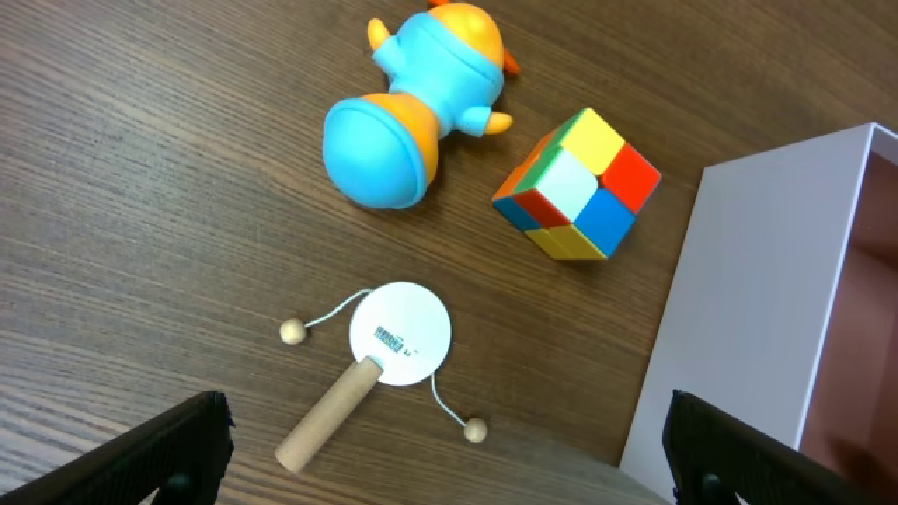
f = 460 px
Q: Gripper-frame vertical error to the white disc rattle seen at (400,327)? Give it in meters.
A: Move the gripper 0.057 meters down.
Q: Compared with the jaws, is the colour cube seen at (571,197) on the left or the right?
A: Pretty sure it's right.
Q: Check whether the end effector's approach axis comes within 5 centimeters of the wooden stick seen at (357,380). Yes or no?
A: No.
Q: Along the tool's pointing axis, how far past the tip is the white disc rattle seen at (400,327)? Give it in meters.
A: The white disc rattle seen at (400,327): 0.112 meters.
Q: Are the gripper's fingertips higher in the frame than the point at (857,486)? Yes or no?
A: Yes.
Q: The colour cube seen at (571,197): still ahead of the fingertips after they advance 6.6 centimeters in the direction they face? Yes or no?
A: Yes.
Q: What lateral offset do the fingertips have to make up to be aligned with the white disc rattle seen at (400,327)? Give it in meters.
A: Estimate: 0.023 meters left.
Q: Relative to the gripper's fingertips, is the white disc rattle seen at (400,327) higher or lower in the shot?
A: The white disc rattle seen at (400,327) is higher in the shot.
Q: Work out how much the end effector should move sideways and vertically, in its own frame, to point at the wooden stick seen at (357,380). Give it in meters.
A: It's 0.042 meters left and 0.073 meters down.
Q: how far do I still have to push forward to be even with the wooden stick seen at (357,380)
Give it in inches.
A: I'd say 3.6 inches.
